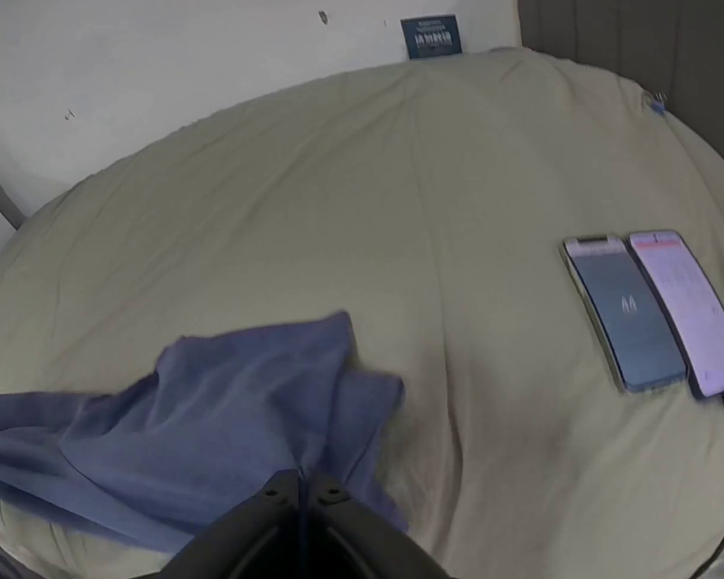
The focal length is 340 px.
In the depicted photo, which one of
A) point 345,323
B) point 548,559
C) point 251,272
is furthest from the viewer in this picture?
point 251,272

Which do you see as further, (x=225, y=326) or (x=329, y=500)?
(x=225, y=326)

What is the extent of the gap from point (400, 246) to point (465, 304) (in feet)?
0.277

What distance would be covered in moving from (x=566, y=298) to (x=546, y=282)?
20mm

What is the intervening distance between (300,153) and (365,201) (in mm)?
181

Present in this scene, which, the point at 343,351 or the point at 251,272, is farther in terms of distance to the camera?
the point at 251,272

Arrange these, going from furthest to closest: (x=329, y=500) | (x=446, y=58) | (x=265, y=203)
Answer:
(x=446, y=58) > (x=265, y=203) > (x=329, y=500)

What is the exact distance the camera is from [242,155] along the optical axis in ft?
1.733

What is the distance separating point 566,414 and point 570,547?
8.2 cm

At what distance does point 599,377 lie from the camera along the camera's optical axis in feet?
0.622

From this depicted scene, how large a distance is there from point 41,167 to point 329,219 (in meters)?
1.557

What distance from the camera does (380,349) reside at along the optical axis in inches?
9.23

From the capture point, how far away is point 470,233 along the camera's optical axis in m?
0.297

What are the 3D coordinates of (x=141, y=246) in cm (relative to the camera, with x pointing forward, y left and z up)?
(40.8, 31.1, 7.1)

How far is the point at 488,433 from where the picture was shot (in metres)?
0.182

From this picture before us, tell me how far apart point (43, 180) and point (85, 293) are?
1.310m

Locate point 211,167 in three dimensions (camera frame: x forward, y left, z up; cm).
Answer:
(53.0, 25.6, 22.3)

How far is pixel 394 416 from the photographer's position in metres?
0.200

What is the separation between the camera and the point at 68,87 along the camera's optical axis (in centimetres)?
77.6

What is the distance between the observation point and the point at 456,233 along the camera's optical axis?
29.9 centimetres

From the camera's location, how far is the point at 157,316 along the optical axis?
0.300m

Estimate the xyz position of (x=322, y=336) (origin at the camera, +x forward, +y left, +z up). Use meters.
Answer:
(0.238, 0.028, -0.033)

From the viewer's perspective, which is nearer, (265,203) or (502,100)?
(265,203)
